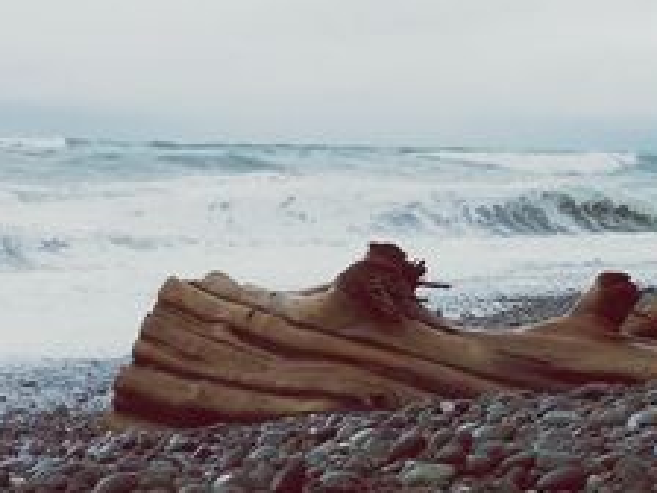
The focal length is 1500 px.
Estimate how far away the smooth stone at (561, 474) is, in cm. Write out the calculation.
Opposite edges: (536, 483), (586, 473)
True span ≈ 12.2 cm
Span in the image = √((586 − 536)² + (483 − 473)²) = 51 px
Depth = focal length × true span ÷ span in the image = 1500 × 12.2 ÷ 51 = 358.8 cm
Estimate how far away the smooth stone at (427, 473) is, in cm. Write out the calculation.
Opposite edges: (399, 473), (455, 475)
True span ≈ 13.8 cm
Span in the image = √((455 − 399)² + (475 − 473)²) = 56 px
Depth = focal length × true span ÷ span in the image = 1500 × 13.8 ÷ 56 = 369.6 cm
